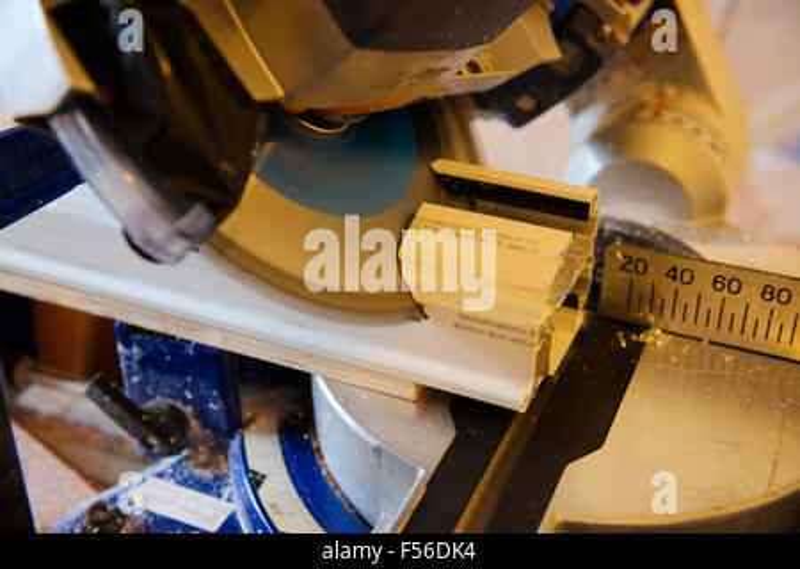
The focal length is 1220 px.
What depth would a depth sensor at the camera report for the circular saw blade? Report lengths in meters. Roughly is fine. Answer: approximately 0.73 metres
